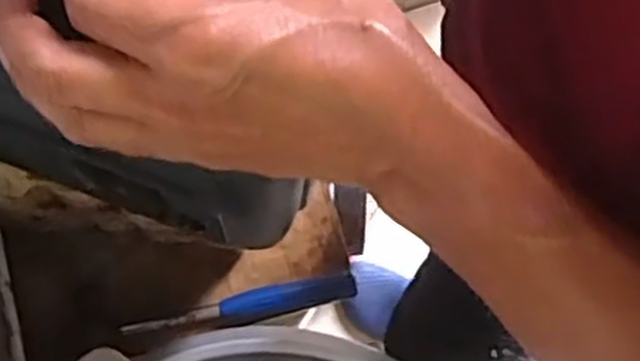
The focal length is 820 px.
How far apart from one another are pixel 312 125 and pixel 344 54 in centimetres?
2.7

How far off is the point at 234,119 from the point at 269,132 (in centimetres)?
1.3

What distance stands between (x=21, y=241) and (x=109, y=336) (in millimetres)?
137

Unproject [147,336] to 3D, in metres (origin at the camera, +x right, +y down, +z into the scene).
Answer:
(-0.180, 0.163, 0.856)

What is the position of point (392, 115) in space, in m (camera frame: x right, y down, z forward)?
(0.025, -0.022, 0.279)

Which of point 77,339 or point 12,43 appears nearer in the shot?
point 12,43

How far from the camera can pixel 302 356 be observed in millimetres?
644

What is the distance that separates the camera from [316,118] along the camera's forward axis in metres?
0.28

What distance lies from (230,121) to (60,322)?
652 mm

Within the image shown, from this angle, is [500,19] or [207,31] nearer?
[207,31]

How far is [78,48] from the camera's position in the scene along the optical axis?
27.8 cm

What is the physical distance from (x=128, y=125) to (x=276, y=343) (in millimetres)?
394

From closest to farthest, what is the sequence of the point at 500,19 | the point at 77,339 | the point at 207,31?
the point at 207,31
the point at 500,19
the point at 77,339

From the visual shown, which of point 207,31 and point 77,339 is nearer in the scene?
point 207,31

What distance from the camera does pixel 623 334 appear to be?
0.27m

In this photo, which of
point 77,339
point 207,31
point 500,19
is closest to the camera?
point 207,31

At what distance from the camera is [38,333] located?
85.1 cm

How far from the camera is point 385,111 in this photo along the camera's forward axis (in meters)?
0.28

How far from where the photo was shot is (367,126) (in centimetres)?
28.1

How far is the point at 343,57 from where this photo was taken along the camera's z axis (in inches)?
10.69

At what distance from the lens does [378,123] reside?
0.28 m

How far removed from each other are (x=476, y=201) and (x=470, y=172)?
0.40 inches

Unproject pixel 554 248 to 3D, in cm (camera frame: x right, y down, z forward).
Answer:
(7.8, 2.3, 27.6)
